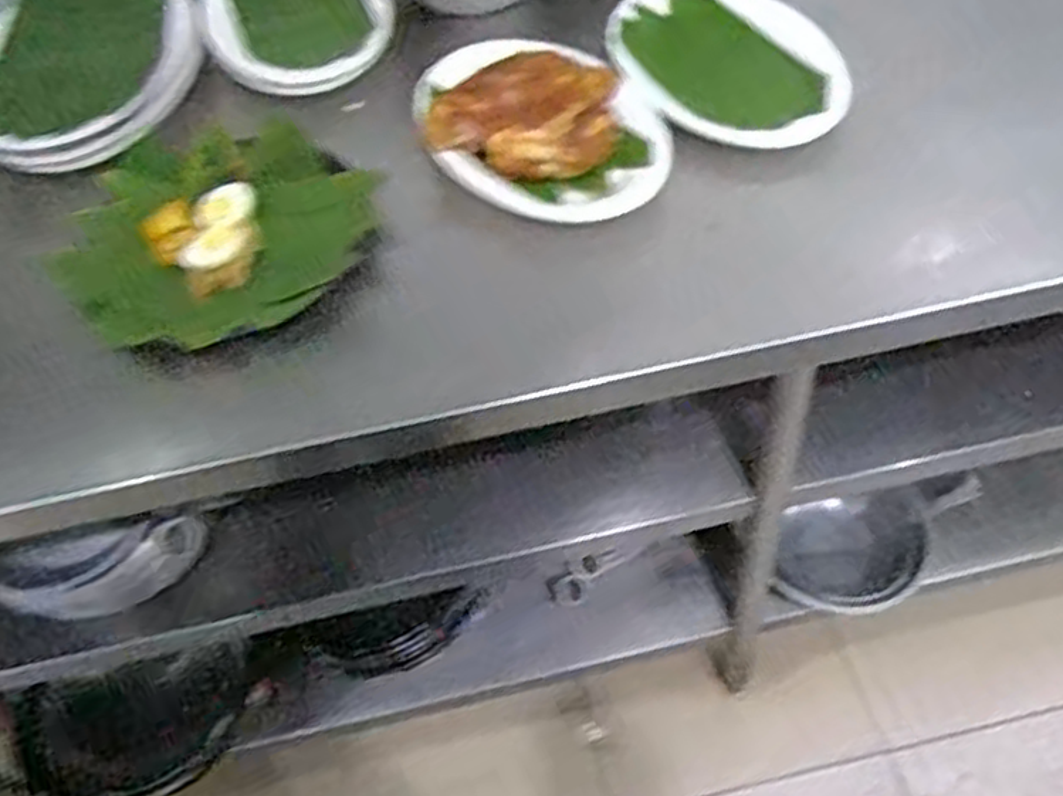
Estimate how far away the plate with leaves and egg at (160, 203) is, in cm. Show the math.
Opposite edges: (56, 278), (378, 183)
Actual span ≈ 30.3 cm
Span in pixels = sqrt((378 - 56)^2 + (278 - 183)^2) = 336 px
Focal length ≈ 930 px
Depth = focal length * actual span / span in pixels = 930 * 30.3 / 336 = 83.9 cm
